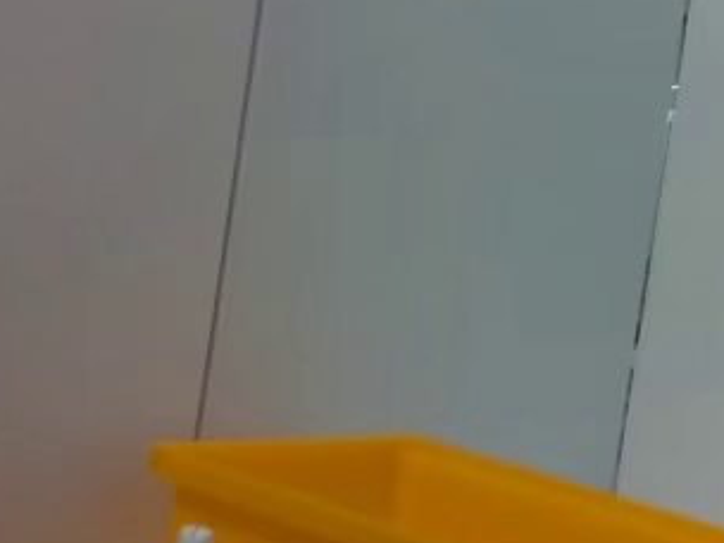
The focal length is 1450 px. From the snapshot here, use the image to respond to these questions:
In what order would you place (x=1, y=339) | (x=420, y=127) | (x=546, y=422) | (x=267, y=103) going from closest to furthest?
1. (x=1, y=339)
2. (x=267, y=103)
3. (x=420, y=127)
4. (x=546, y=422)

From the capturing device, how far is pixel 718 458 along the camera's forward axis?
36.10 inches

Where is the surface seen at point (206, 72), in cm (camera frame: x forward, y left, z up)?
(58.6, 6.2, 8.0)

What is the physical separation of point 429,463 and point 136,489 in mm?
123

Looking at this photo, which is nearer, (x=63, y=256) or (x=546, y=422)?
(x=63, y=256)

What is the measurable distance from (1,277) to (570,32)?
400 mm

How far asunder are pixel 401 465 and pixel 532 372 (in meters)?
0.218

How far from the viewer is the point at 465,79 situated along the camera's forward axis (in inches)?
28.90

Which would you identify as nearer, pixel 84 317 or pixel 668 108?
pixel 84 317

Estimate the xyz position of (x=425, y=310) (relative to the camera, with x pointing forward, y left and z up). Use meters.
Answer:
(0.736, -0.032, -0.020)

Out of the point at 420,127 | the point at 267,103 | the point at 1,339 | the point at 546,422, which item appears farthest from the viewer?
the point at 546,422

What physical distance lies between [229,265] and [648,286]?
0.408 m

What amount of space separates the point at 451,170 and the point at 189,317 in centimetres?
19.1

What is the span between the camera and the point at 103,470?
579 mm

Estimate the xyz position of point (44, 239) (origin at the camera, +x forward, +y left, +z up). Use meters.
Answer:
(0.537, 0.113, 0.012)

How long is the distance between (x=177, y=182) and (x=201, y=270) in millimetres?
40

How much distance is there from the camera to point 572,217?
848 mm

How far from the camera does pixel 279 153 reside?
0.629 m

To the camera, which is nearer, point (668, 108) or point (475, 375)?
point (475, 375)

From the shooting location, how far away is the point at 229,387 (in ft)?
2.057

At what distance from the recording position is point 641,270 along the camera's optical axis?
3.071 feet

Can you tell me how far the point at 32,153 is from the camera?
1.730ft

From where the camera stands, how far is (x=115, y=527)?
1.930 feet
